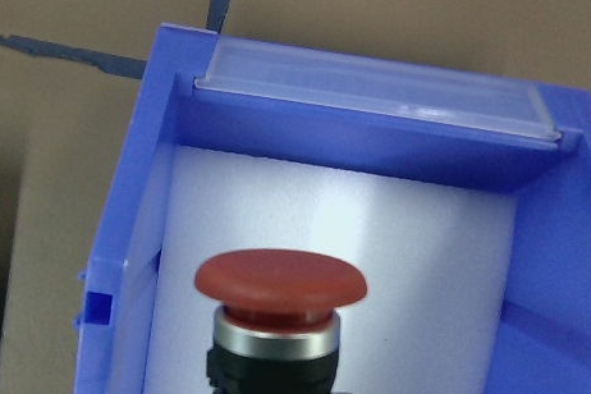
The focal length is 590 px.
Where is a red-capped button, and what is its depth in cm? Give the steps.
Position in the image: (282, 289)
Opposite edges: (200, 290), (366, 290)
Size in pixels = 366 - 200 = 166 px
Real size: about 4.0 cm
Depth = focal length * real size / size in pixels = 590 * 4.0 / 166 = 14.2 cm
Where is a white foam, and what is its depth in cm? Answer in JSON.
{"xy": [430, 244], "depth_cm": 29.8}
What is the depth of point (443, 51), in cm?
31.5
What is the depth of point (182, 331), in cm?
30.0
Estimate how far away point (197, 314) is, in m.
0.300
